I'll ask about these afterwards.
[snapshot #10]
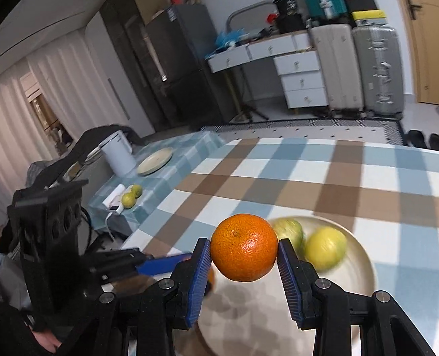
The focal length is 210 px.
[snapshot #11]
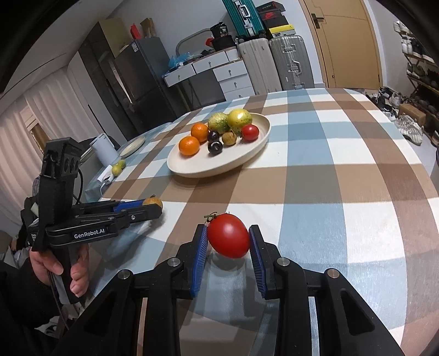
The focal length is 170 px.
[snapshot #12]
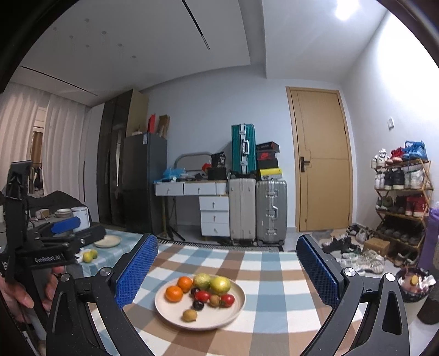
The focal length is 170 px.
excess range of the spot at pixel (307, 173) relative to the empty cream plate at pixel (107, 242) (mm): 1642
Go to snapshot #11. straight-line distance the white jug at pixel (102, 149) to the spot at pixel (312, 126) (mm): 1297
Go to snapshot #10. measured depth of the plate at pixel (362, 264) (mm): 170
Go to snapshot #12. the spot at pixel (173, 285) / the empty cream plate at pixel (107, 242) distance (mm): 815
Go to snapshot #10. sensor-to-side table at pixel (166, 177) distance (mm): 853
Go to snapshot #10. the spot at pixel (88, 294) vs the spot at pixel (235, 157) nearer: spot at pixel (88, 294)
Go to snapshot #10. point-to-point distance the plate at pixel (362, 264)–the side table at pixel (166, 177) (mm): 787
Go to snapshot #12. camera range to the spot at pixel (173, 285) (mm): 373
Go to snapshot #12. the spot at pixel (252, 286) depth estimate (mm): 402
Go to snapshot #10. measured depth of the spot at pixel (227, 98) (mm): 2400
